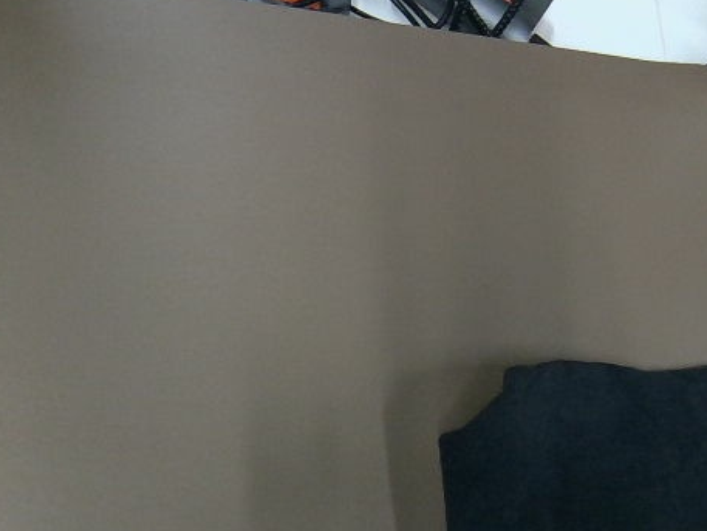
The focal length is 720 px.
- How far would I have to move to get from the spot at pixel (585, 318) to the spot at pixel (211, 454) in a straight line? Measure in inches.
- approx. 7 in
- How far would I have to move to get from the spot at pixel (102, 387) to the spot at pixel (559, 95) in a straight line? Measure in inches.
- approx. 10 in
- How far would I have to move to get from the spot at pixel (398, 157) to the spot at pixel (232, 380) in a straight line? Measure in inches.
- approx. 5 in
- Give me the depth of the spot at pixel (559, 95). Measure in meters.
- approx. 0.36 m
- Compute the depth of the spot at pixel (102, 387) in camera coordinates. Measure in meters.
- approx. 0.27 m
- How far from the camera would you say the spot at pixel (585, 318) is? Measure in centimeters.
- approx. 33 cm
